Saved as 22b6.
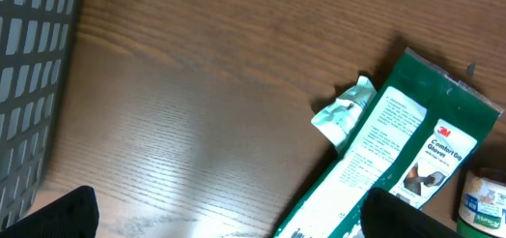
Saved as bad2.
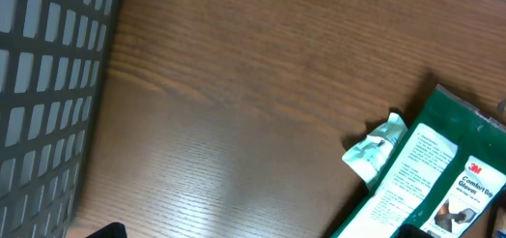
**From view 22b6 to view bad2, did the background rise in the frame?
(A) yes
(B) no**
B

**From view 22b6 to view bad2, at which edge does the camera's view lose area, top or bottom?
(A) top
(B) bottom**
B

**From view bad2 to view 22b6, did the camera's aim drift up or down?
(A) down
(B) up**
A

